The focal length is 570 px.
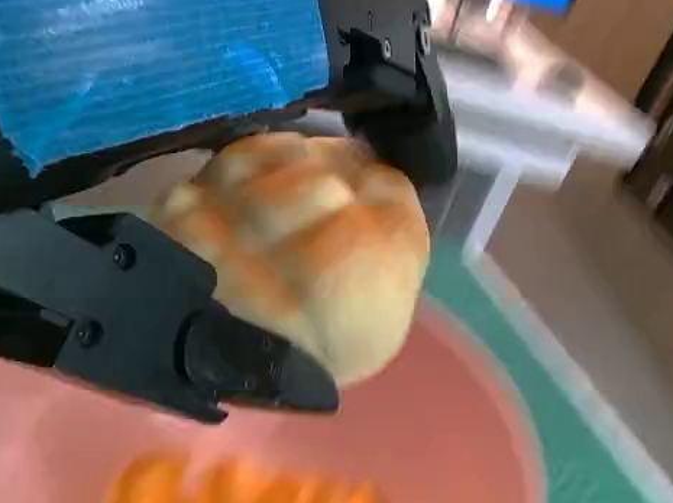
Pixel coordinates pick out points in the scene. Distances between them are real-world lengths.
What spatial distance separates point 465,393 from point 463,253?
0.344 metres

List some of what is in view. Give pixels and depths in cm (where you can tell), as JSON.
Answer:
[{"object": "round bread", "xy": [314, 243]}, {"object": "pink bowl", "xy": [488, 482], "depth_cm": 20.6}]

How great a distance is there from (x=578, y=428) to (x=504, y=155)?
0.792 meters

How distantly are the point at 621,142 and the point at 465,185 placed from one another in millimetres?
454

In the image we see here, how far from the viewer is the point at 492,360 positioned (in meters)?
0.422

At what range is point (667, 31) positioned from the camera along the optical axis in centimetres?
318.2

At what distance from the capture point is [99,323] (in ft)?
0.256

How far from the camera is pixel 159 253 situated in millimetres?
86

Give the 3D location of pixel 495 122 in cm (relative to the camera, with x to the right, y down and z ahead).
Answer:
(29.9, -24.3, 106.3)

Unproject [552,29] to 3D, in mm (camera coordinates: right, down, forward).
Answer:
(1331, -1371, 3474)

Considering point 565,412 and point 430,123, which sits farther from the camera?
point 565,412

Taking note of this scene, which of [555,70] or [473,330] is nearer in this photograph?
[473,330]

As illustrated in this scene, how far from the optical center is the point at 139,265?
0.273 feet

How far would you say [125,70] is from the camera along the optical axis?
0.060 meters

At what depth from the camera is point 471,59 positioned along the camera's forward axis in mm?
1062

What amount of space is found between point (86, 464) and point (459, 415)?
0.462ft

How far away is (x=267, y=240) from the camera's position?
130mm

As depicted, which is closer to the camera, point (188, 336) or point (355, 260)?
point (188, 336)
